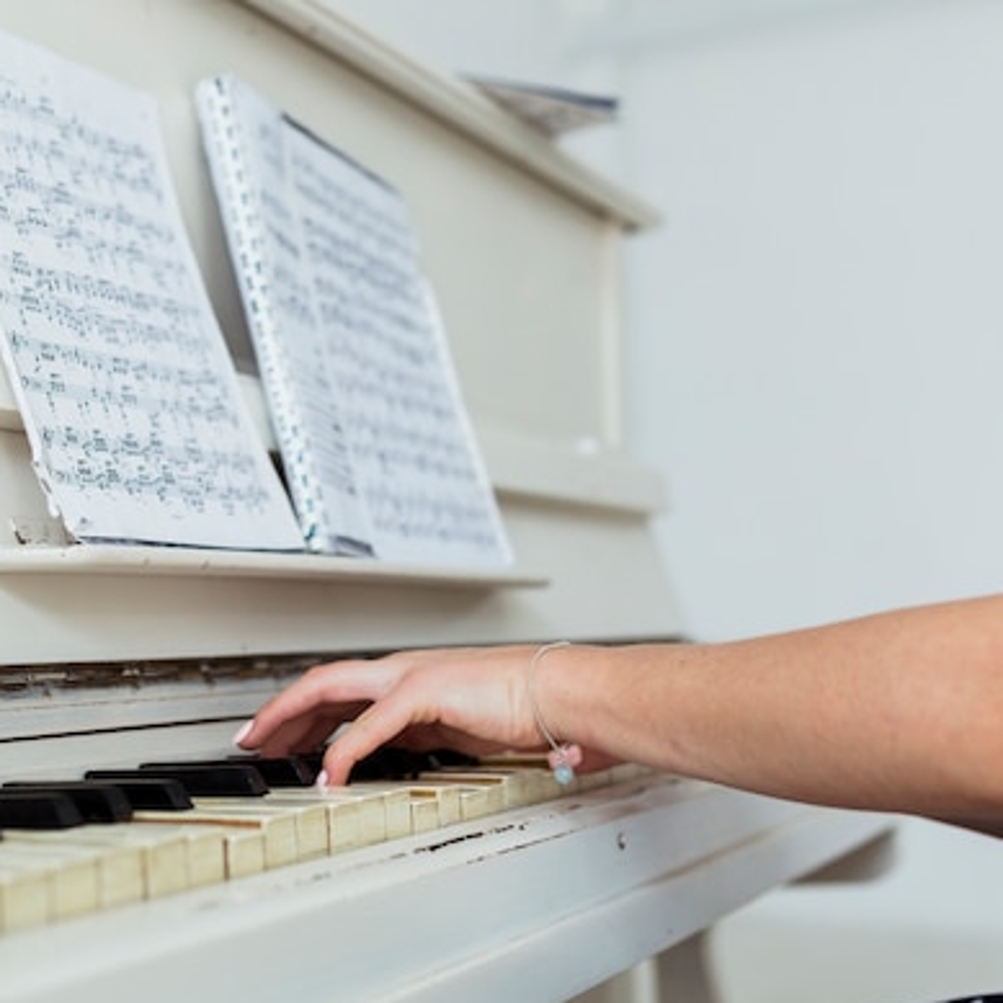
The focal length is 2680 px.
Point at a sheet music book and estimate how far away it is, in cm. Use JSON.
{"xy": [346, 344], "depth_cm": 157.0}
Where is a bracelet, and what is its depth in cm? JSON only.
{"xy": [558, 749], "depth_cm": 126.1}
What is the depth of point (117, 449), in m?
1.282
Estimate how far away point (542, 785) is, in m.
1.286
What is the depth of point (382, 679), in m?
1.280
